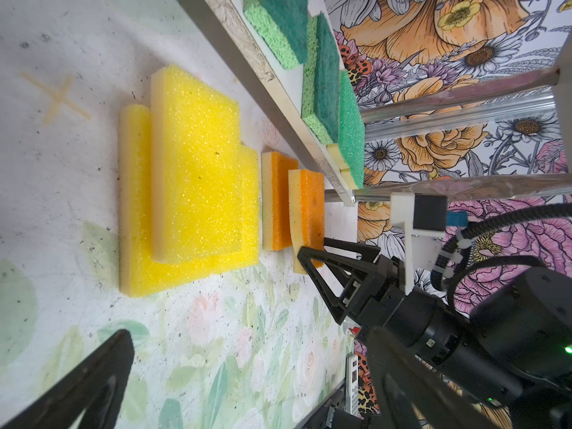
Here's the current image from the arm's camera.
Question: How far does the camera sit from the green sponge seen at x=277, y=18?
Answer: 0.175 meters

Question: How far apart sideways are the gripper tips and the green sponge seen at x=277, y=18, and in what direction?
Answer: right 0.022 meters

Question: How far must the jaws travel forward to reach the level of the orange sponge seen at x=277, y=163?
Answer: 0.230 meters

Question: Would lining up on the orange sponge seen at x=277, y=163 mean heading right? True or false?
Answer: true

